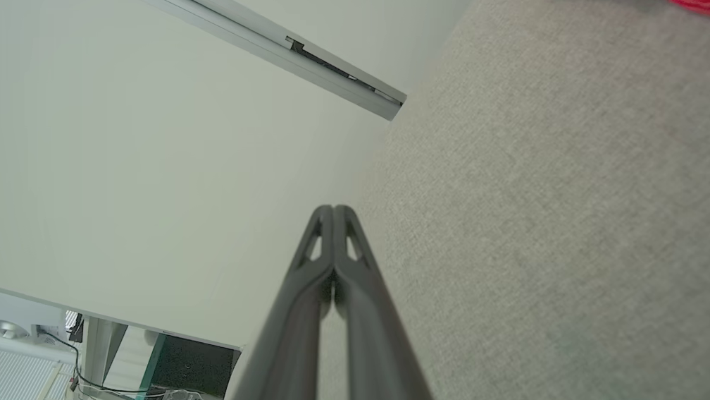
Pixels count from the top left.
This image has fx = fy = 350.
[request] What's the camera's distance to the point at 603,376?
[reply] ~130mm
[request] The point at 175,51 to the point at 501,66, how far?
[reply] ~582mm
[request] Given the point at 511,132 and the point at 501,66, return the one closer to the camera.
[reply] the point at 511,132
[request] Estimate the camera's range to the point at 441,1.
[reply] ~588mm
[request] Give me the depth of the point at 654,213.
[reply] ~132mm
